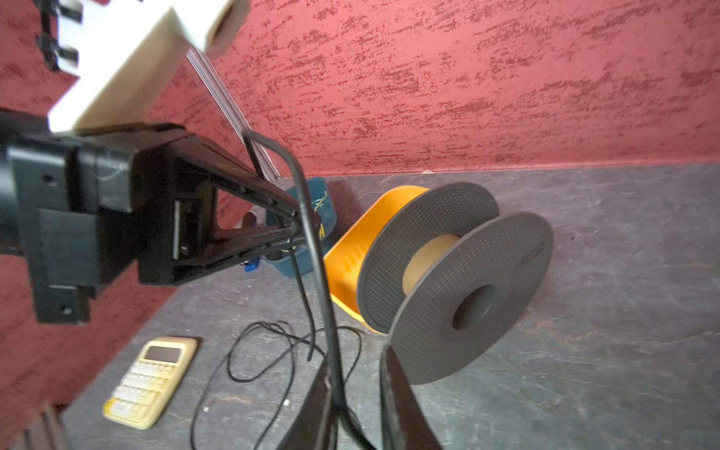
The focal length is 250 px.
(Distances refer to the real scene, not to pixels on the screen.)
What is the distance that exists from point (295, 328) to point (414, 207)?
1.016 feet

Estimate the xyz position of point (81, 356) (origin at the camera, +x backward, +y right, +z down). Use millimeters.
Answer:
(-557, -603, 284)

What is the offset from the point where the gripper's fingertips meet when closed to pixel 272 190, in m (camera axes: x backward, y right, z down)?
(-0.047, -0.045, -0.065)

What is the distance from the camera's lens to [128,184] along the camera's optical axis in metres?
0.087

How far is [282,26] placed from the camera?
0.542 meters

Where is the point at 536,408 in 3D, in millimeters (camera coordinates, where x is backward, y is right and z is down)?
(-259, 185, 182)

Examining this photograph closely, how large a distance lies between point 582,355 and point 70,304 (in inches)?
16.15

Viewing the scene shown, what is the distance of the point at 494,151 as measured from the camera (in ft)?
1.710

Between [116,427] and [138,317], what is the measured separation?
27.3 cm

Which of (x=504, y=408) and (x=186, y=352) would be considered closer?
(x=504, y=408)

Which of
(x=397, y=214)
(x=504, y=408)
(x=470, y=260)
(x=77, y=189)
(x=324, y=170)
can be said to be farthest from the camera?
(x=324, y=170)

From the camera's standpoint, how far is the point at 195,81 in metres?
0.711

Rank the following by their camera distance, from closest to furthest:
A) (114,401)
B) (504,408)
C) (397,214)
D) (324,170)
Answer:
(397,214) → (504,408) → (114,401) → (324,170)

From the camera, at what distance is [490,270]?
0.738ft

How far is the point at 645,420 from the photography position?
0.750 feet

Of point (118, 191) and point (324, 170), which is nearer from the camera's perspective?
point (118, 191)

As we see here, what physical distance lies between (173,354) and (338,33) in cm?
64.9

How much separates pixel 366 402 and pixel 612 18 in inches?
22.30

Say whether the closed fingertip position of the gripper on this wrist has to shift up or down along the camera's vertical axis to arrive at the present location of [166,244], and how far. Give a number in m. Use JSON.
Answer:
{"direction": "up", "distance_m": 0.039}

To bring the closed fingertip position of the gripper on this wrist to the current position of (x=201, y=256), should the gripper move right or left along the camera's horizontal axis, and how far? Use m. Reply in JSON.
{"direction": "left", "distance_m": 0.080}

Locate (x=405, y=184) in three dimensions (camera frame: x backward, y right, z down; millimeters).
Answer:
(-599, 117, -75)

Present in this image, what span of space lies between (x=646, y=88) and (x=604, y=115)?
0.050 m

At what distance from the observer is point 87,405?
481mm

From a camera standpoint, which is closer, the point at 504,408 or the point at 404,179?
the point at 504,408

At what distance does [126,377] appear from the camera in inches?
18.11

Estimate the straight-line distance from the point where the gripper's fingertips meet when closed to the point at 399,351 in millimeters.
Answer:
142

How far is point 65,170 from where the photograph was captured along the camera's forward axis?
0.078 m
